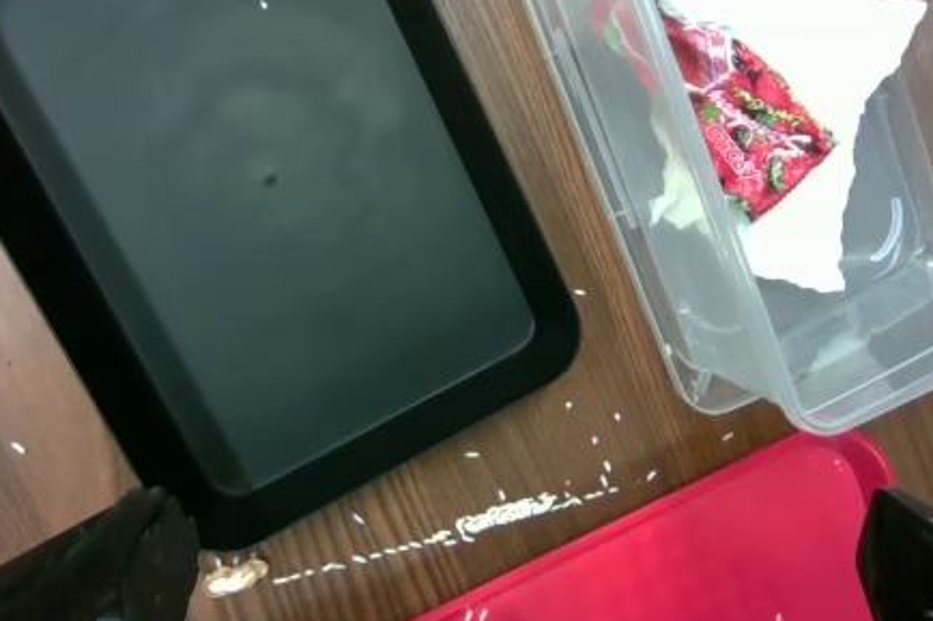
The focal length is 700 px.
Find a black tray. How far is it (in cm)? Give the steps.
Position in the image: (248, 213)
Endpoints: (7, 251), (436, 15)
Size in pixels = √((436 - 7)² + (251 - 15)²) = 490 px
Real size ≈ 20.5 cm
Distance from the camera = focal length · real size / size in pixels = 700 · 20.5 / 490 = 29.3 cm
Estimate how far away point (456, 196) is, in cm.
33.2
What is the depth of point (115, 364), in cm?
29.4
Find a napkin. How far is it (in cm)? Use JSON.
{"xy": [817, 20], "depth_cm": 33.7}
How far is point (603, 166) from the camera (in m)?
0.350
